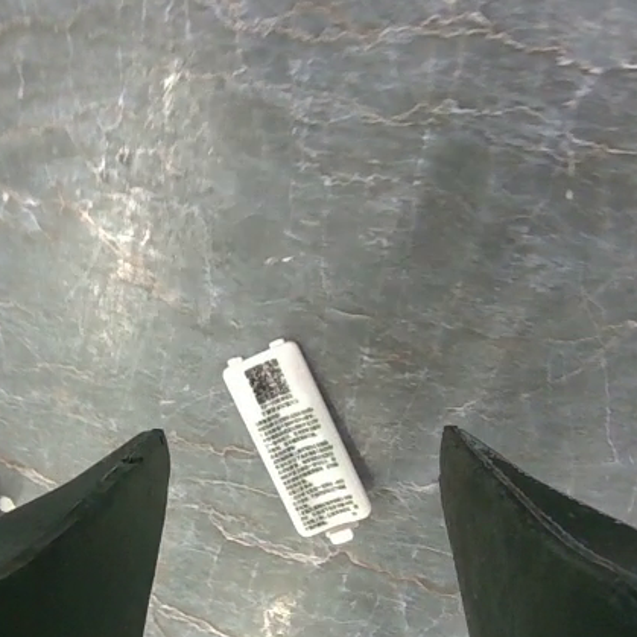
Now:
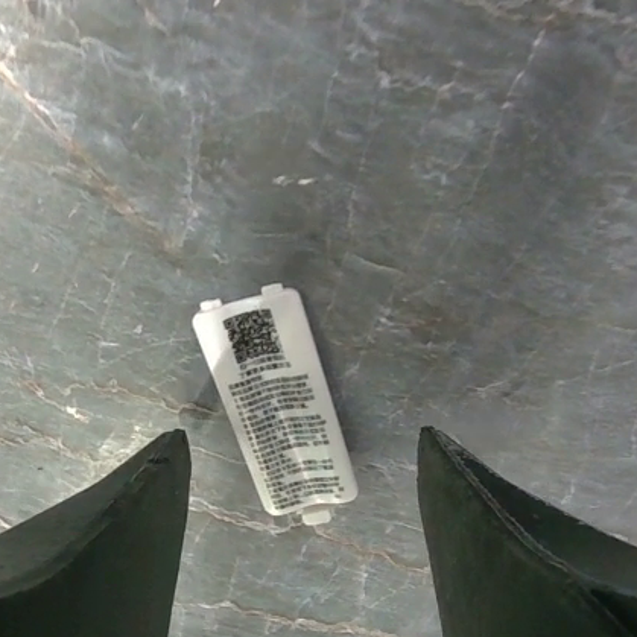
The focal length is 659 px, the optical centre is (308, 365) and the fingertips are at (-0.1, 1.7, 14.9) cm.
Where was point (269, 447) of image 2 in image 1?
[293, 473]
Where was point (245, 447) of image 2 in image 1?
[275, 477]
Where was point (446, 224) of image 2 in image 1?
[395, 275]
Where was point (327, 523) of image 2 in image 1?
[354, 546]
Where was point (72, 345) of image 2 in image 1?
[141, 406]
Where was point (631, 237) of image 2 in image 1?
[544, 264]
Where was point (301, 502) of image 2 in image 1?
[326, 523]
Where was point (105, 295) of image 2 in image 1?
[161, 363]
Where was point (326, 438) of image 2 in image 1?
[335, 461]
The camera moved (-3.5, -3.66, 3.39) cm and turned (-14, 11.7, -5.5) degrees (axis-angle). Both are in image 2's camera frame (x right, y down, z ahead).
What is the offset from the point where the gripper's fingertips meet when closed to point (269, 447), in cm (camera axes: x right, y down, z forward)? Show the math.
In image 1: (293, 473)
Lens distortion: small
Corrected for the turn = (293, 473) rotated by (14, -11.7, 5.5) degrees = (153, 303)
Disparity in y = 303 - 447 = -144 px
Pixels from centre = 303 - 365 = -62 px
Depth = (focal length × move down - pixels from centre × move ahead) / disparity = (659 × (-3.66) - (-62) × 3.39) / (-144) = (-2411.94 - (-210.18)) / (-144) = -2201.76 / (-144) = 15.3 cm
Right of the camera = (x - centre x) × depth / focal length = (269 - 308) × 15.3 / 659 = -0.9 cm
Down from the camera = (y - centre y) × depth / focal length = (447 - 365) × 15.3 / 659 = 1.9 cm
Offset = (right, down, depth) - fingertips = (-0.9, 1.9, 15.3) - (-0.1, 1.7, 14.9) = (-0.8, 0.2, 0.4) cm
Is that point where the fingertips would close? yes
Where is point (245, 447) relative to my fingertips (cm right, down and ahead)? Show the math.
In image 1: (275, 477)
Lens distortion: small
Corrected for the turn = (275, 477) rotated by (14, -11.7, 5.5) degrees = (134, 305)
Disparity in y = 305 - 447 = -142 px
Pixels from centre = 305 - 365 = -60 px
Depth = (focal length × move down - pixels from centre × move ahead) / disparity = (659 × (-3.66) - (-60) × 3.39) / (-142) = (-2411.94 - (-203.4)) / (-142) = -2208.54 / (-142) = 15.6 cm
Right of the camera = (x - centre x) × depth / focal length = (245 - 308) × 15.6 / 659 = -1.5 cm
Down from the camera = (y - centre y) × depth / focal length = (447 - 365) × 15.6 / 659 = 1.9 cm
Offset = (right, down, depth) - fingertips = (-1.5, 1.9, 15.6) - (-0.1, 1.7, 14.9) = (-1.4, 0.2, 0.7) cm
Is that point where the fingertips would close? yes
